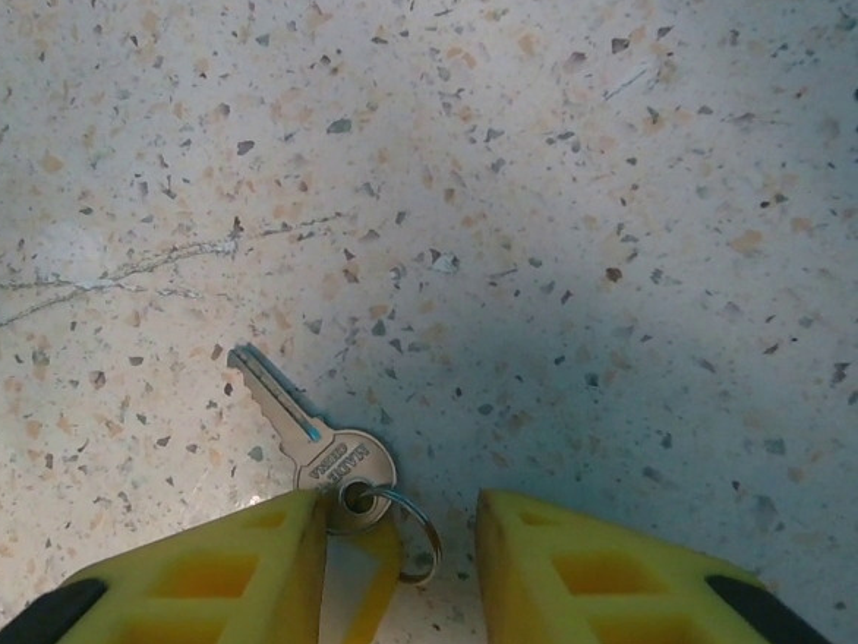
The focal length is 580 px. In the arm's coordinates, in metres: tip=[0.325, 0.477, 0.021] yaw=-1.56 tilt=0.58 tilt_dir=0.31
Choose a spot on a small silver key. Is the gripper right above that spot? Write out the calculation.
Small silver key: pixel (336, 460)
Where the gripper would land: (405, 510)
Error right in the picture ≈ -0.012 m
Error up in the picture ≈ 0.008 m
Picture right, in the arm's axes = (cos(yaw), sin(yaw)) = (cos(-1.56), sin(-1.56)) = (0.011, -1.000)
Picture up, in the arm's axes = (-sin(yaw), cos(yaw)) = (1.000, 0.011)
Move = error right × picture right + error up × picture up = -0.012 × (0.011, -1.000) + 0.008 × (1.000, 0.011) = (0.008, 0.012) m
Goal = tip + move = (0.325, 0.477) + (0.008, 0.012) = (0.333, 0.489) m
Distance to move = √(0.008² + 0.012²) = 0.014 m
Lined up (within 0.02 m)? 0.014 < 0.02, so yes
